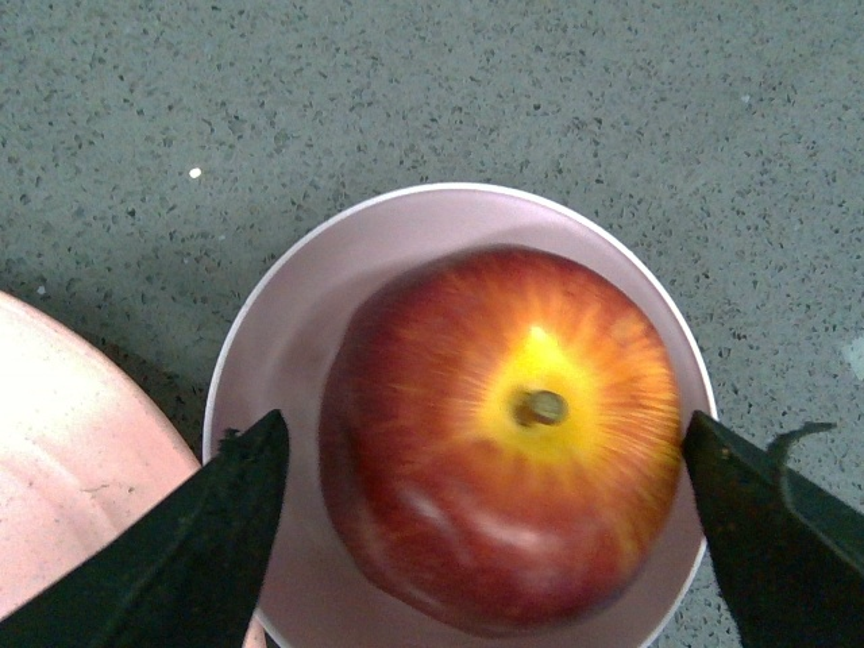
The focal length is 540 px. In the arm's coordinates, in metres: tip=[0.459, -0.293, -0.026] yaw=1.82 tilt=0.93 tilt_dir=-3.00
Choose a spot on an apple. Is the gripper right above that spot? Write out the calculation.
Apple: at (506, 432)
Spot straight below the gripper: (485, 429)
Offset right in the picture ≈ 0.001 m
Offset up in the picture ≈ -0.002 m
Picture right, in the arm's axes = (cos(yaw), sin(yaw)) = (cos(1.82), sin(1.82)) = (-0.247, 0.969)
Picture up, in the arm's axes = (-sin(yaw), cos(yaw)) = (-0.969, -0.247)
Move = offset right × picture right + offset up × picture up = 0.001 × (-0.247, 0.969) + (-0.002) × (-0.969, -0.247) = (0.002, 0.001) m
Goal = tip + move = (0.459, -0.293) + (0.002, 0.001) = (0.461, -0.292) m
Distance to move = √(0.002² + 0.001²) = 0.002 m
Lined up (within 0.02 m)? 0.002 < 0.02, so yes
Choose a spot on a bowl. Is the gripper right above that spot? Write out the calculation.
Bowl: at (299, 351)
Spot straight below the gripper: (485, 429)
Offset right in the picture ≈ -0.038 m
Offset up in the picture ≈ 0.024 m
Picture right, in the arm's axes = (cos(yaw), sin(yaw)) = (cos(1.82), sin(1.82)) = (-0.247, 0.969)
Picture up, in the arm's axes = (-sin(yaw), cos(yaw)) = (-0.969, -0.247)
Move = offset right × picture right + offset up × picture up = -0.038 × (-0.247, 0.969) + 0.024 × (-0.969, -0.247) = (-0.014, -0.043) m
Goal = tip + move = (0.459, -0.293) + (-0.014, -0.043) = (0.445, -0.336) m
Distance to move = √((-0.014)² + (-0.043)²) = 0.045 m
Lined up (within 0.02 m)? 0.045 ≥ 0.02, so no
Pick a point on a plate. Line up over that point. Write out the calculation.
Plate: at (68, 473)
Spot straight below the gripper: (485, 429)
Offset right in the picture ≈ -0.093 m
Offset up in the picture ≈ -0.004 m
Picture right, in the arm's axes = (cos(yaw), sin(yaw)) = (cos(1.82), sin(1.82)) = (-0.247, 0.969)
Picture up, in the arm's axes = (-sin(yaw), cos(yaw)) = (-0.969, -0.247)
Move = offset right × picture right + offset up × picture up = -0.093 × (-0.247, 0.969) + (-0.004) × (-0.969, -0.247) = (0.027, -0.089) m
Goal = tip + move = (0.459, -0.293) + (0.027, -0.089) = (0.486, -0.382) m
Distance to move = √(0.027² + (-0.089)²) = 0.093 m
Already lined up (within 0.02 m)? 0.093 ≥ 0.02, so no
